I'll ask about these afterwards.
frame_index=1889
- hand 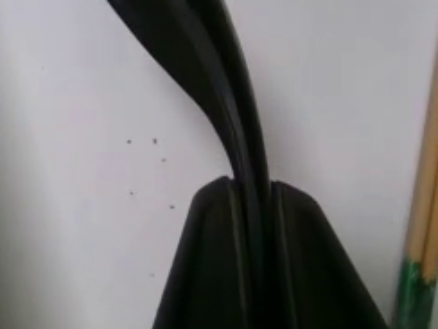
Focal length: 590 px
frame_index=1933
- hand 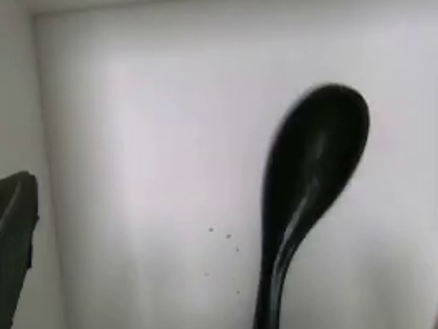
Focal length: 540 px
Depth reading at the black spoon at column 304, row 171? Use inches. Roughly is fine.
9
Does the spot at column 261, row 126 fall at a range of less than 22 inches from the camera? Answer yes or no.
yes
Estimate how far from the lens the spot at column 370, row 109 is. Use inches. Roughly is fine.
10
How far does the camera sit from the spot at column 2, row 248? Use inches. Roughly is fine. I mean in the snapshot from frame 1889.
9
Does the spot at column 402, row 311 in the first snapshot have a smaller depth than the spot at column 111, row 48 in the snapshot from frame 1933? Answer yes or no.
yes
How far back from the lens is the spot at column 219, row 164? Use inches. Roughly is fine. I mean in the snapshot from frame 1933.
9
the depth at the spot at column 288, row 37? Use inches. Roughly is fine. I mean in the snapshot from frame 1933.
10
